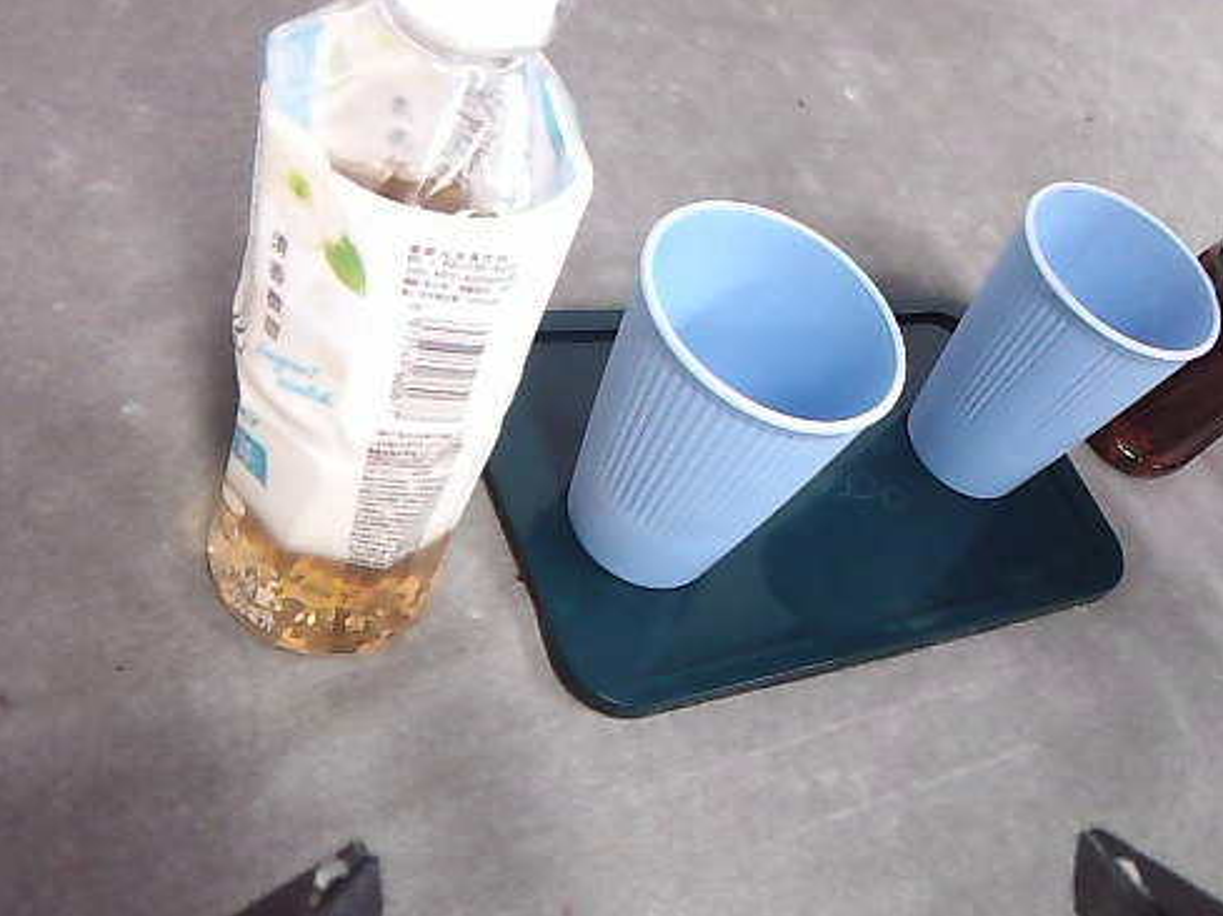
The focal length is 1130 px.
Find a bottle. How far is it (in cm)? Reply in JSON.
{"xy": [421, 188], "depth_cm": 20.7}
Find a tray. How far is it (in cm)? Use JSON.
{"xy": [876, 564], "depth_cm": 43.9}
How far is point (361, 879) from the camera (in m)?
0.117
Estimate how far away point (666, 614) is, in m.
0.387
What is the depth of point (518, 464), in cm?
39.1
